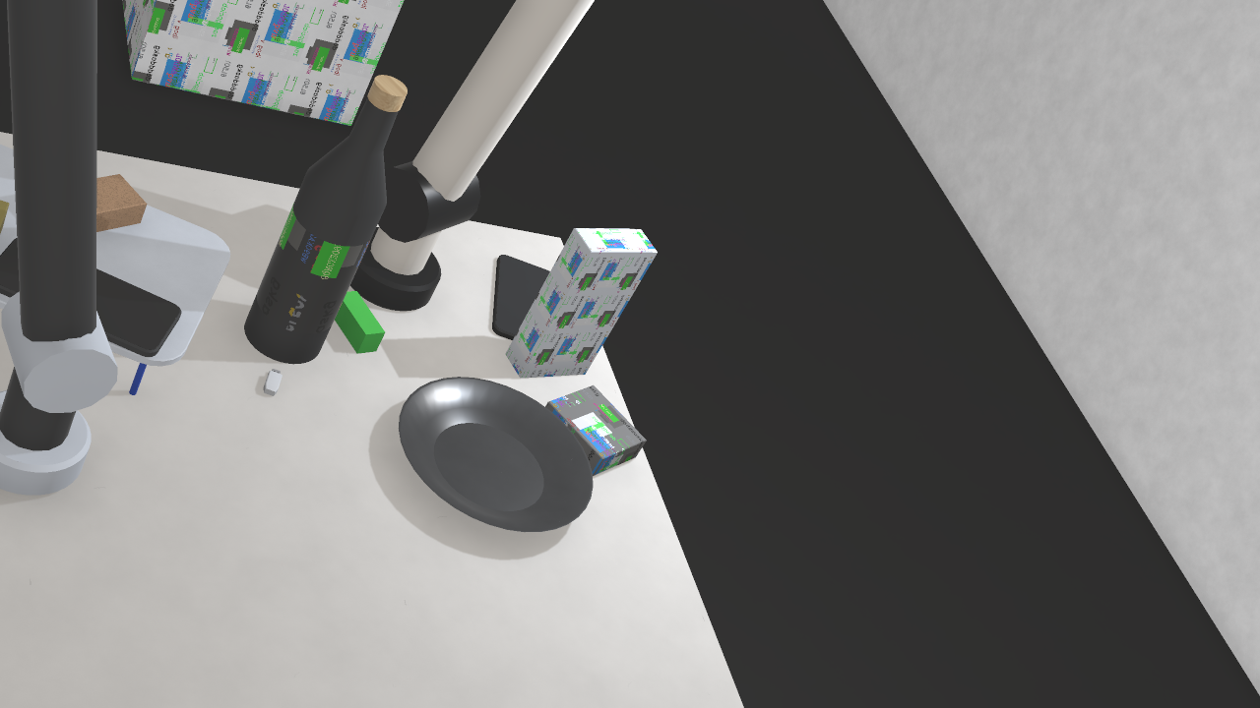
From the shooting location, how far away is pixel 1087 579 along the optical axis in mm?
3473

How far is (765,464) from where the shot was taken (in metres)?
3.251

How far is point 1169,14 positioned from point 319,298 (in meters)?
3.131

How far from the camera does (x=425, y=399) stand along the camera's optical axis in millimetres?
1511

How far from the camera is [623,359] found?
330.1 centimetres

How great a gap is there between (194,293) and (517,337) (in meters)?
0.354

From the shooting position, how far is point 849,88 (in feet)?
16.097

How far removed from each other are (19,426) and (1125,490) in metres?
3.128

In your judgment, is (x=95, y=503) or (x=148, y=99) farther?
(x=148, y=99)

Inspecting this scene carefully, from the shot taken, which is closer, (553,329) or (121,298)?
(121,298)

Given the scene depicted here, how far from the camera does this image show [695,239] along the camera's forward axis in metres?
3.800

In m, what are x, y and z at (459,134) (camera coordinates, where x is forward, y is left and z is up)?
(1.503, 0.163, 0.210)

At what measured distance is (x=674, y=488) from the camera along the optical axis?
306.1 centimetres

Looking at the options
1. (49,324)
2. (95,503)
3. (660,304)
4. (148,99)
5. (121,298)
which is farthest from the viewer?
(660,304)

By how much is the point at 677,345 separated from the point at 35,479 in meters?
2.276

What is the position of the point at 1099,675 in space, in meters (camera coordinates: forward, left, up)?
(3.232, -0.965, -0.661)

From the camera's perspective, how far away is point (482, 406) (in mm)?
1554

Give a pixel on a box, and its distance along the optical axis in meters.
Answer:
(598, 428), 1.584 meters
